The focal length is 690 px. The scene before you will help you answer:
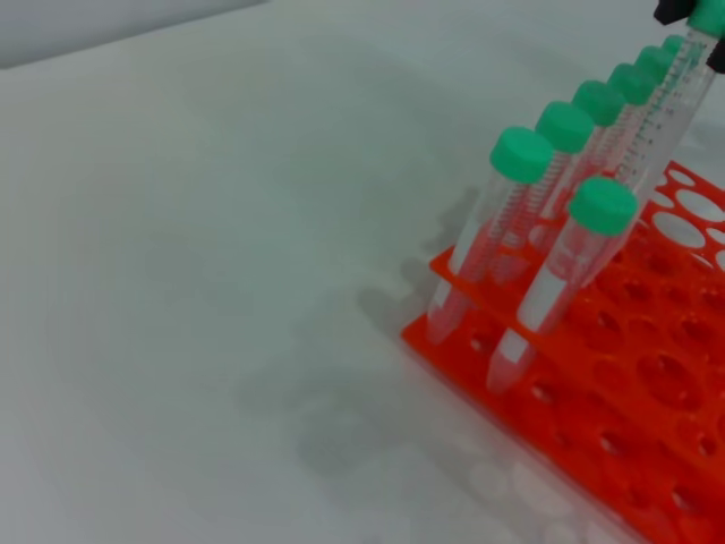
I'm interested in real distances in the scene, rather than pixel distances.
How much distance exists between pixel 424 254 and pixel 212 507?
18.2 cm

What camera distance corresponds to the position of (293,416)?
28.1cm

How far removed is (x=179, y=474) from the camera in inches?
9.89

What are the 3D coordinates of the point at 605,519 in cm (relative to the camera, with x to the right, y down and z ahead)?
(10.2, 10.0, 28.4)

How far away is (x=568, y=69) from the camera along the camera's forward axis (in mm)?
593

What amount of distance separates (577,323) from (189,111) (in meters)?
0.254

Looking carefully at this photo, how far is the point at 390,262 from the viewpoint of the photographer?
1.191 ft

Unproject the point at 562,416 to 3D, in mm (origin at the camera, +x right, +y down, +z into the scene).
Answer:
(91, 62, 306)

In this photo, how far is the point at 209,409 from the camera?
27.4 centimetres

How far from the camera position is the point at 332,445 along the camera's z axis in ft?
0.906

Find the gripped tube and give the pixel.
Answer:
(670,107)

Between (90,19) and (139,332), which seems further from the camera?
(90,19)

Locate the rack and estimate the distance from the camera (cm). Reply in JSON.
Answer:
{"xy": [634, 397], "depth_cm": 26.2}

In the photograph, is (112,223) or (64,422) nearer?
(64,422)

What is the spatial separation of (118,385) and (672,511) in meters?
0.228

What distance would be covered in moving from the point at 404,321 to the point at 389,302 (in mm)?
14

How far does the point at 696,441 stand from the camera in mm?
259

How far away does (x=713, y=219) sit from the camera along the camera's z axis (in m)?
0.432

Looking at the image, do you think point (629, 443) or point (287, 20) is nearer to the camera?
point (629, 443)
